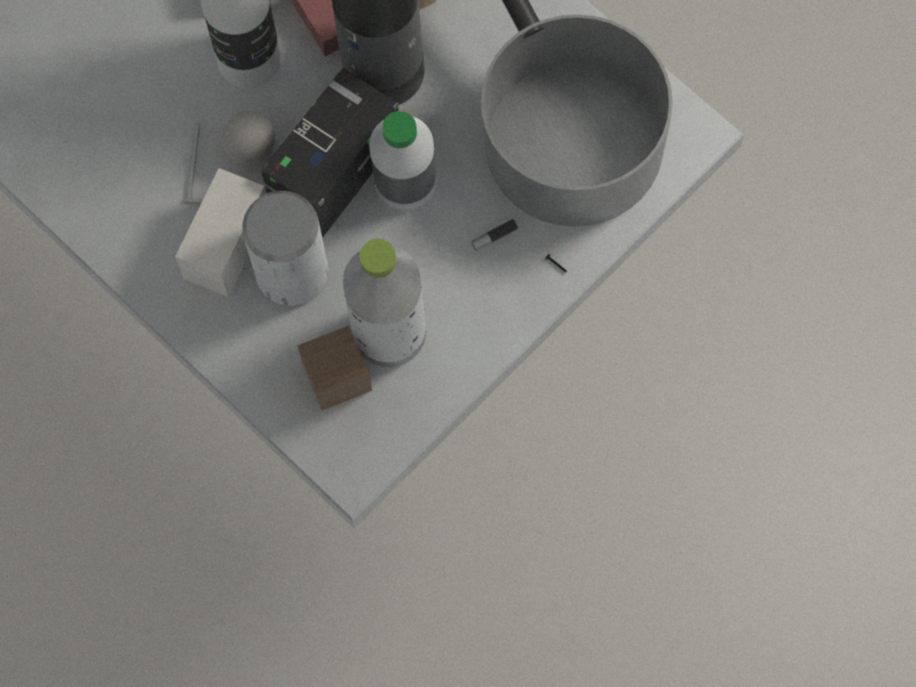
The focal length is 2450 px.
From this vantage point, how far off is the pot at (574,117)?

7.4 ft

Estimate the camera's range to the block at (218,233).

7.2 ft

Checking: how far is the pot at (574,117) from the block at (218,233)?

1.1 ft

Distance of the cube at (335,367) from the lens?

7.0 ft

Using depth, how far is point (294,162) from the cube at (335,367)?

0.6 ft

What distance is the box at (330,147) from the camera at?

7.2 ft

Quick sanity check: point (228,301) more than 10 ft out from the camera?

No

